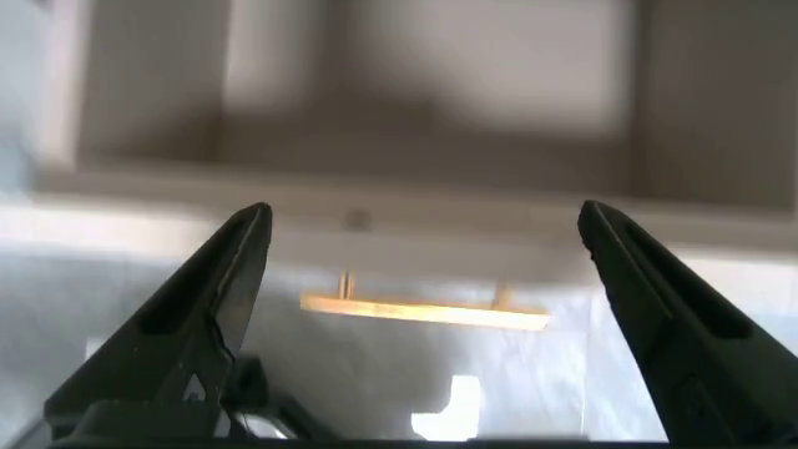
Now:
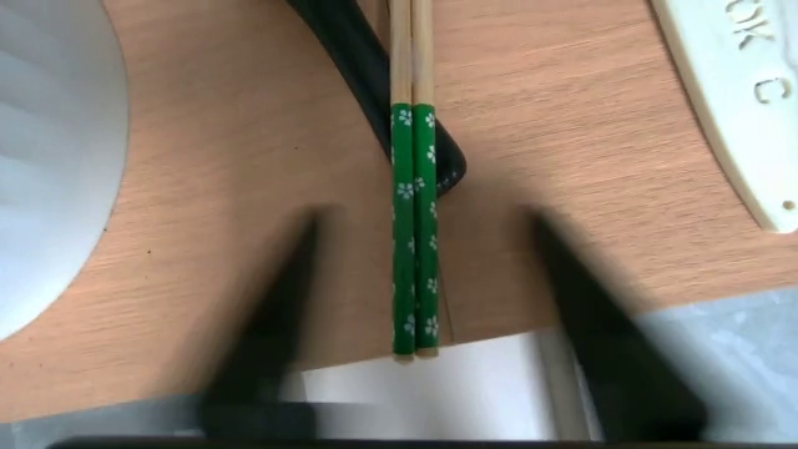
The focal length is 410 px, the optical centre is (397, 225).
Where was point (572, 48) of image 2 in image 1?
out of view
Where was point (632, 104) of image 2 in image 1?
out of view
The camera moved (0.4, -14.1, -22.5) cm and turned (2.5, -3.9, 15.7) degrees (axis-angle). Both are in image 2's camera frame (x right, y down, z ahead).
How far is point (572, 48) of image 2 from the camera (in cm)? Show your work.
Match in image 1: out of view, so can't triangulate
Estimated depth ≈ 13.9 cm
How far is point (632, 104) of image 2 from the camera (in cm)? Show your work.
Match in image 1: out of view, so can't triangulate
Estimated depth ≈ 14.0 cm
